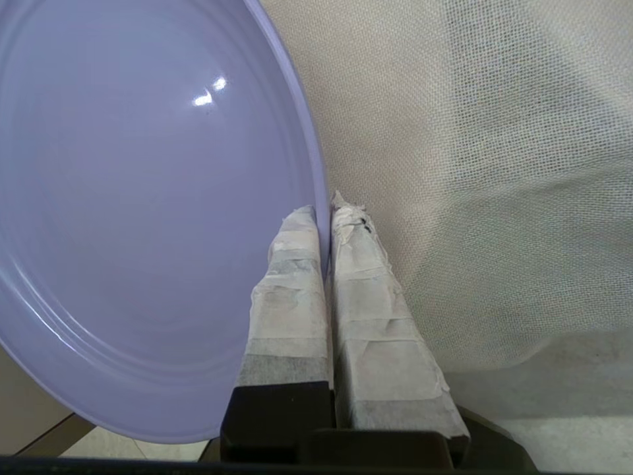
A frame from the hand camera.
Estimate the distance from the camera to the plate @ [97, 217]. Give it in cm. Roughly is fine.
20cm
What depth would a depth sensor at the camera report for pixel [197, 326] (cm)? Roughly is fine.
19cm
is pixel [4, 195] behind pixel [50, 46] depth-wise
yes
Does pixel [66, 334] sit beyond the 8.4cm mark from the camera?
yes
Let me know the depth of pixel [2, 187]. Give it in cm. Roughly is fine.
20cm
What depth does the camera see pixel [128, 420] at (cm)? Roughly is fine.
19cm
